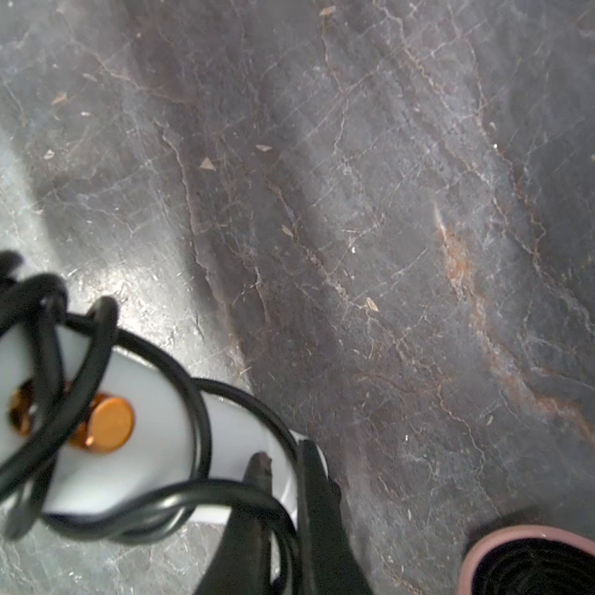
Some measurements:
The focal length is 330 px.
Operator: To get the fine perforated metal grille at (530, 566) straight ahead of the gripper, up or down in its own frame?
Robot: down
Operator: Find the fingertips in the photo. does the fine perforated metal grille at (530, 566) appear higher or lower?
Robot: lower
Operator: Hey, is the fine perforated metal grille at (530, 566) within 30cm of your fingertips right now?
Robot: yes
